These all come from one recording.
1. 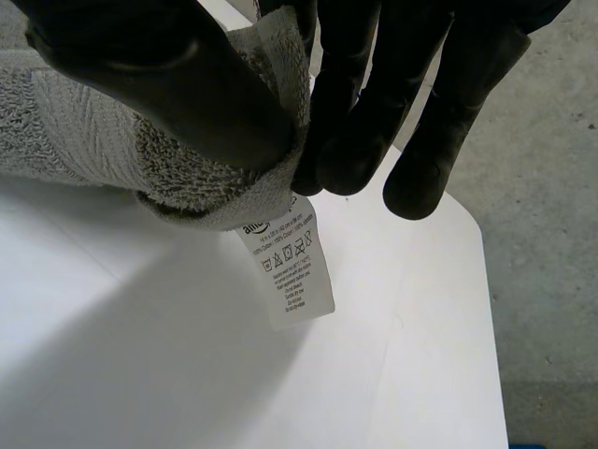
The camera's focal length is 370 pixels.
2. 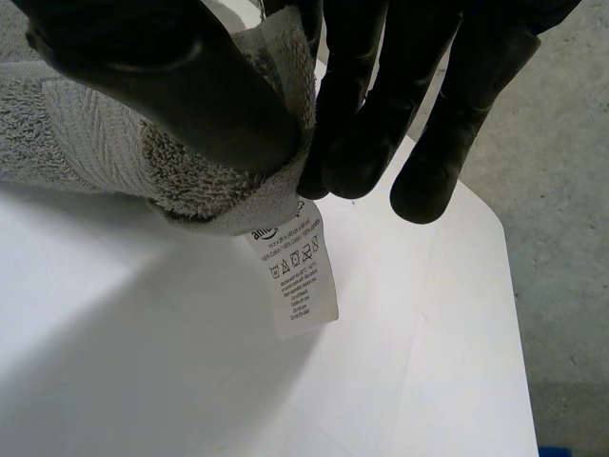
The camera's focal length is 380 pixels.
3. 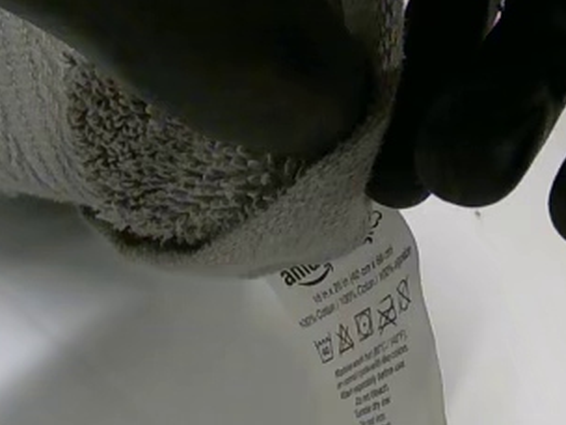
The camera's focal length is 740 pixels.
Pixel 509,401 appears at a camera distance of 26 centimeters.
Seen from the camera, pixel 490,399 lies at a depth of 25 centimeters.
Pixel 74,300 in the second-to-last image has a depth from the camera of 15 centimeters.
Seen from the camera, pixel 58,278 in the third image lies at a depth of 20 centimeters.
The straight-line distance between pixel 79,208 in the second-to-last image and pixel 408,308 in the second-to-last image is 23 centimeters.
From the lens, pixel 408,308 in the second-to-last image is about 29 centimeters away.
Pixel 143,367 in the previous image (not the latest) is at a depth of 15 centimeters.
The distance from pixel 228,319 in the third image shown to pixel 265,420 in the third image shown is 3 centimeters.
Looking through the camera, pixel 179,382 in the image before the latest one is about 16 centimeters away.
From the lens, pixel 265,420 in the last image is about 20 centimeters away.
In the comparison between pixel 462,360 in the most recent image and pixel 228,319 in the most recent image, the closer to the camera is pixel 228,319 in the most recent image.
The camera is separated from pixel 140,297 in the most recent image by 21 centimeters.
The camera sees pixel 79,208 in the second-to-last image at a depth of 18 centimeters.
